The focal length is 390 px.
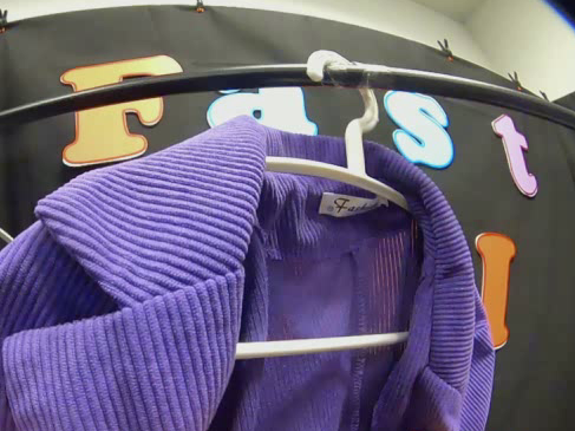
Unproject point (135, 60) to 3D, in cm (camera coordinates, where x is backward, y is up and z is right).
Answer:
(-77.2, 42.4, -30.1)

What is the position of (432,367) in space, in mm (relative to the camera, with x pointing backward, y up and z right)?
(-197, -88, 94)

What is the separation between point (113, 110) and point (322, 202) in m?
0.664

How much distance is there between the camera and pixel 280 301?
0.188 m

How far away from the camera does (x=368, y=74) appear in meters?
0.220

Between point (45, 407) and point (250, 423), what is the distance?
0.112 metres

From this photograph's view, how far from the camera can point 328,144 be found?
22.0 centimetres

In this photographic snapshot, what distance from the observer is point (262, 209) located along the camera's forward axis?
18.3cm

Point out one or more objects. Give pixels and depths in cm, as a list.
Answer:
- black rail (183, 86): 22.6 cm
- purple ribbed jacket (113, 356): 8.1 cm

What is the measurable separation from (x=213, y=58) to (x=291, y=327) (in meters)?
0.803

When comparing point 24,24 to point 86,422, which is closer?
point 86,422

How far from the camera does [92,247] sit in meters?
0.091

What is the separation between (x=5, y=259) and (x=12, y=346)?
3.1 cm

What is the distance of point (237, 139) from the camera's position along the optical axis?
0.148 meters

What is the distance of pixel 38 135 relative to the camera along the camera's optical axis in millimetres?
664

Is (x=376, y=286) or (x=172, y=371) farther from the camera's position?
(x=376, y=286)

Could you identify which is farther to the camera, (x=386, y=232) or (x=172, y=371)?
(x=386, y=232)

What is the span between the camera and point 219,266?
0.333 ft
